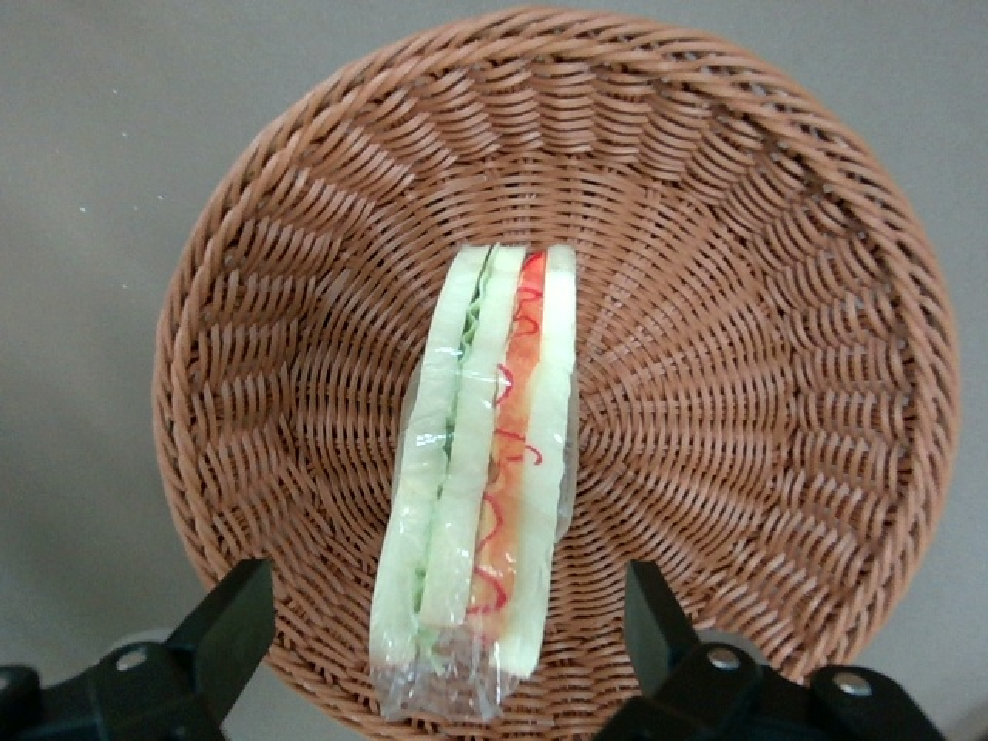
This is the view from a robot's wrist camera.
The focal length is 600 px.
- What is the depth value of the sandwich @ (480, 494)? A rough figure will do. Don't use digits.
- seven inches
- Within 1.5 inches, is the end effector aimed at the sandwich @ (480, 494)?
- yep
